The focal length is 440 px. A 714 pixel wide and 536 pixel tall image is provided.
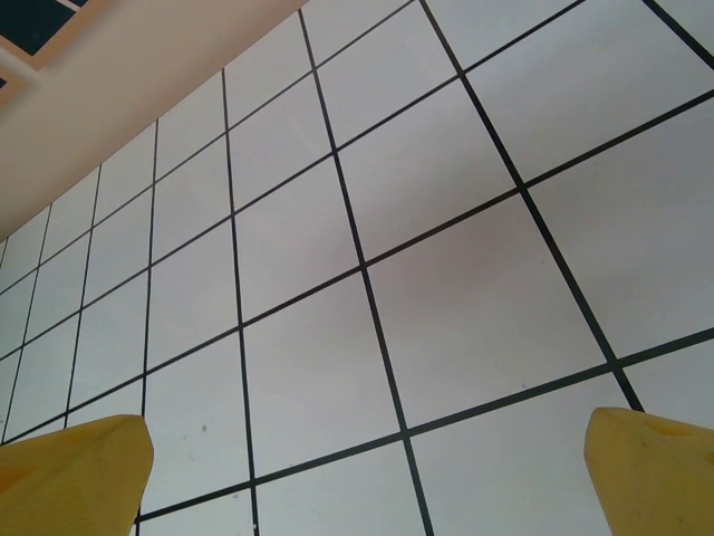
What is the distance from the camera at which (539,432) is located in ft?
0.615

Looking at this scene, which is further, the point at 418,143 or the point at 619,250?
the point at 418,143

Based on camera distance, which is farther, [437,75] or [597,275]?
[437,75]

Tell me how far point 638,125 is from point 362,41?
0.728 ft

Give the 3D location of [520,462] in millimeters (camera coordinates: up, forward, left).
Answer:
(-81, 187, -70)

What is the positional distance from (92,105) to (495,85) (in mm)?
430

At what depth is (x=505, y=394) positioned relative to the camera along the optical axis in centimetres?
20.0

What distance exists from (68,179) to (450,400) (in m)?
0.551

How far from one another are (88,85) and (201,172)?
0.594 feet

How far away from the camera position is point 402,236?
0.859ft

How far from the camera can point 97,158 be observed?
1.732ft

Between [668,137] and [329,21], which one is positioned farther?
[329,21]

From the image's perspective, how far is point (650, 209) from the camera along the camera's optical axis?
197 mm

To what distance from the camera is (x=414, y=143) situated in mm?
284

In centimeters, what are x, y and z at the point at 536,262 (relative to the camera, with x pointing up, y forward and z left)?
(0.5, 21.5, -8.8)

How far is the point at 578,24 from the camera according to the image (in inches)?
9.95

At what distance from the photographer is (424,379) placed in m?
0.222
